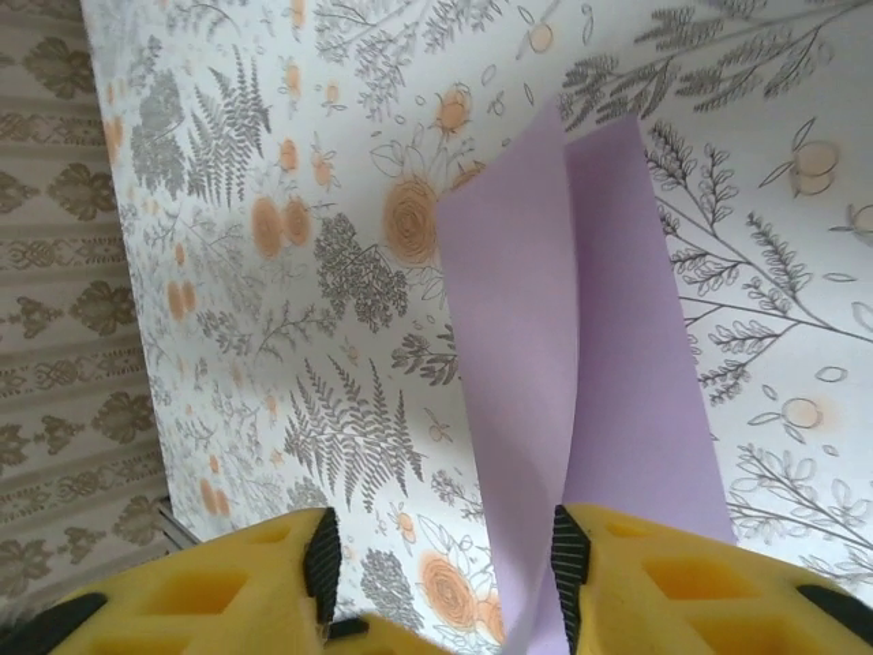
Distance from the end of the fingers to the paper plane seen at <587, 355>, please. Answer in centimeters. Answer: Estimated at 11.6 centimeters.
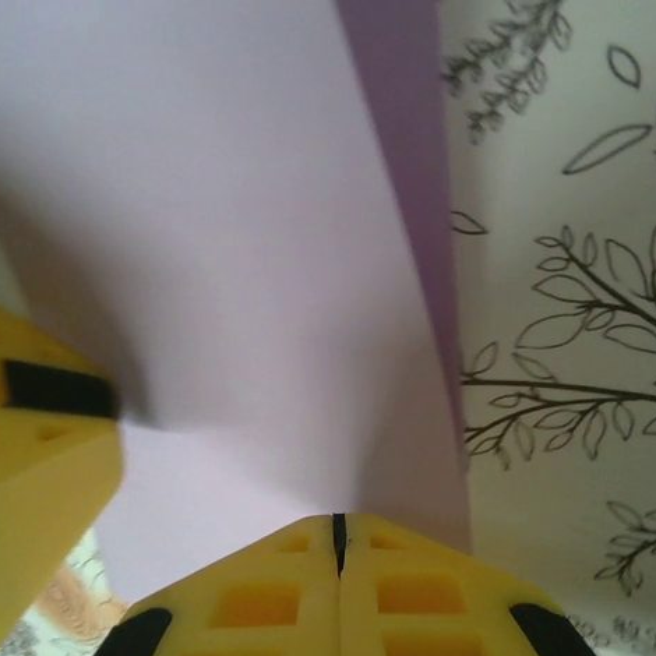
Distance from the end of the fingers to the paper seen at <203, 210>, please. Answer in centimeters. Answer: Estimated at 6.1 centimeters.
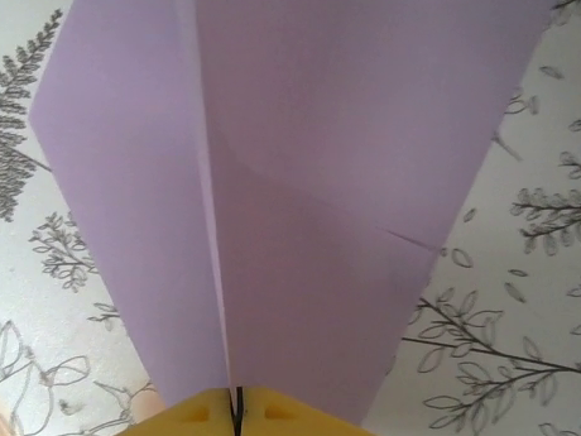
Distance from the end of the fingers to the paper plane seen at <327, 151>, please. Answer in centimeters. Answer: Estimated at 5.9 centimeters.
